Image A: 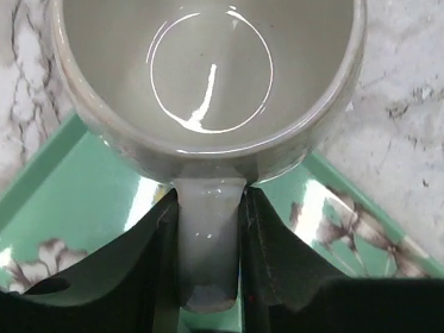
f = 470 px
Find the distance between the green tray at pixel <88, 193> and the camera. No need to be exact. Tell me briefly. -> Close to 273 mm.
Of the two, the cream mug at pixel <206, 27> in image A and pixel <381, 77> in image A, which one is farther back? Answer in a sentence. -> Pixel <381, 77> in image A lies farther out.
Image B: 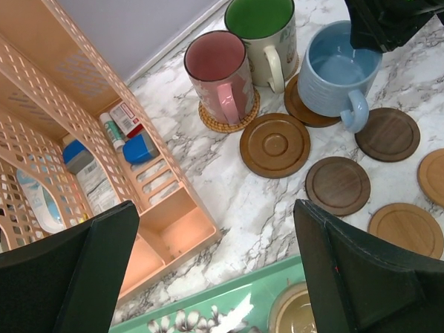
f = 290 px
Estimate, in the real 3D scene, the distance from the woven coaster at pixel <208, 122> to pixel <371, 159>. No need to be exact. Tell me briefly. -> About 263 mm apart.
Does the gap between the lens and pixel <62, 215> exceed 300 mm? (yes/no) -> Yes
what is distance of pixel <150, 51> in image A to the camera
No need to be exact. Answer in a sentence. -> The camera is 170 mm from pixel <150, 51> in image A.
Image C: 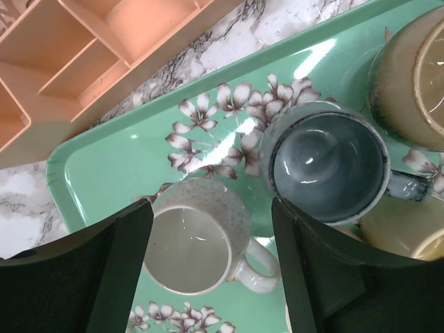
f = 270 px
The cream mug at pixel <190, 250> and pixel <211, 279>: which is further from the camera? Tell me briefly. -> Looks like the cream mug at pixel <190, 250>.
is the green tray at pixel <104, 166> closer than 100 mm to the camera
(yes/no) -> No
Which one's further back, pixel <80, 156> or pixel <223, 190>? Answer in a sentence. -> Pixel <80, 156> is further.
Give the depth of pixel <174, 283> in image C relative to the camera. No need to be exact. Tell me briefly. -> Estimated at 226 mm.
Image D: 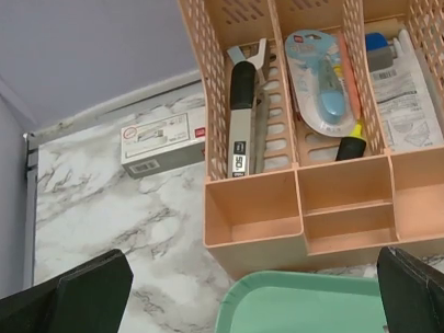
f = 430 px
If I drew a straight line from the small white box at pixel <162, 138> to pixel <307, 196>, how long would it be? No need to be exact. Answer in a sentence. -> They're about 189 mm apart.
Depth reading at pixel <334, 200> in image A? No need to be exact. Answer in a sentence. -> It's roughly 273 mm from the lens.
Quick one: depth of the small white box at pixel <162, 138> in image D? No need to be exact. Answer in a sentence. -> Its depth is about 504 mm.
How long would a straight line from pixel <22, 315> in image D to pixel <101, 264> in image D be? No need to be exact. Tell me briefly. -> Approximately 38 mm.
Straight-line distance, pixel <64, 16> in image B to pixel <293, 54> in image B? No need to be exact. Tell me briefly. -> Around 323 mm.
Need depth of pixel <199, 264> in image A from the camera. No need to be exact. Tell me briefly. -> Depth: 126 mm.
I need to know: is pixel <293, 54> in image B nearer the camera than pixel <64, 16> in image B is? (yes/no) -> No
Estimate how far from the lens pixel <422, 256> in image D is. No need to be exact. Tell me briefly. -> Maybe 380 mm.
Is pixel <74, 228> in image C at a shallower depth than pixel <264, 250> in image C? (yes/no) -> No
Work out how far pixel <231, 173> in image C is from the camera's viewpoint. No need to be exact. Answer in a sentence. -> The depth is 284 mm.
